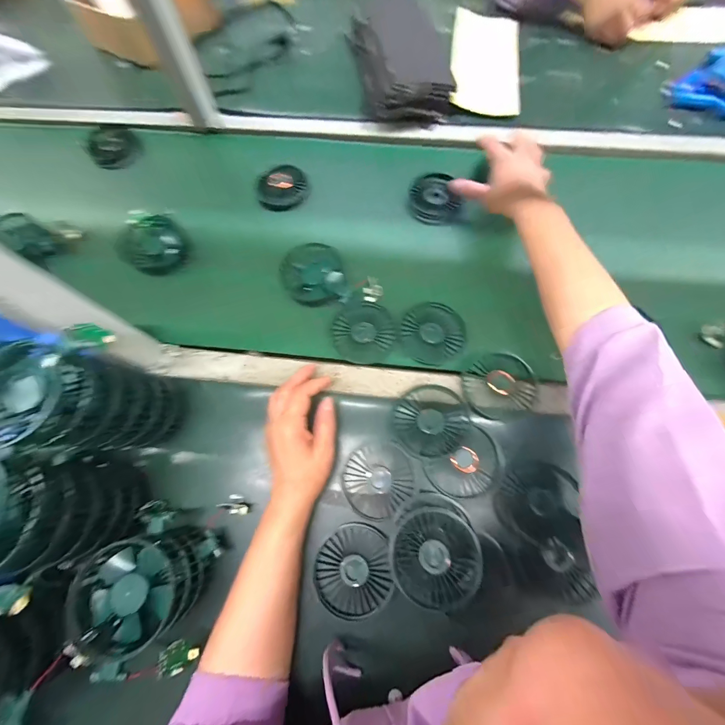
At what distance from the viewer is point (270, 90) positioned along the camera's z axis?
2.015ft

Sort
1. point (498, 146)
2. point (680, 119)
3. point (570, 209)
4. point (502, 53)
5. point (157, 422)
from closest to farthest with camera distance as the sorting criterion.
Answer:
point (157, 422) → point (498, 146) → point (680, 119) → point (502, 53) → point (570, 209)

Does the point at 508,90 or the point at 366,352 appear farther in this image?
the point at 508,90

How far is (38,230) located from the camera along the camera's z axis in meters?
0.483

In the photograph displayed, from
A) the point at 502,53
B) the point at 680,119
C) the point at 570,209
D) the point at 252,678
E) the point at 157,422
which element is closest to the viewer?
the point at 252,678

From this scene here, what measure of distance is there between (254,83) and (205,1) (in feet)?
0.538

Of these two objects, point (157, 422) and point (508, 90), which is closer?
point (157, 422)

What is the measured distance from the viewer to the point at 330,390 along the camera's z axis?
0.403m

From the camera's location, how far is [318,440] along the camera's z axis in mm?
349

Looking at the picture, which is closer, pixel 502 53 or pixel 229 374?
pixel 229 374

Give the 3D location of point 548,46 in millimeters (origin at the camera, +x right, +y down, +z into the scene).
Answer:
(329, -561, 574)

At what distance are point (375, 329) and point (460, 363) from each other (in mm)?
118

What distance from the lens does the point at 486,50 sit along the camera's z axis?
0.586 m

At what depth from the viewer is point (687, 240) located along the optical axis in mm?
779

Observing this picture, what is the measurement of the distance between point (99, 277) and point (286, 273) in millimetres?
316

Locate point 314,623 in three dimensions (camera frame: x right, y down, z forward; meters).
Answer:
(-0.050, 0.269, 0.334)

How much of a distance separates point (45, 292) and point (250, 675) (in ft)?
1.255

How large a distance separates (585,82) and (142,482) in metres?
0.946

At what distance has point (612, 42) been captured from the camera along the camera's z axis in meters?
0.565

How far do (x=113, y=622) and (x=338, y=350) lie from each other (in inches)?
13.57

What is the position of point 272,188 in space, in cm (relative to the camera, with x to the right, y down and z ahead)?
(-14.3, -27.6, 51.3)

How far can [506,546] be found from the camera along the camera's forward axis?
345 millimetres

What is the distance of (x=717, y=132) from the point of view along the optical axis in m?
0.505
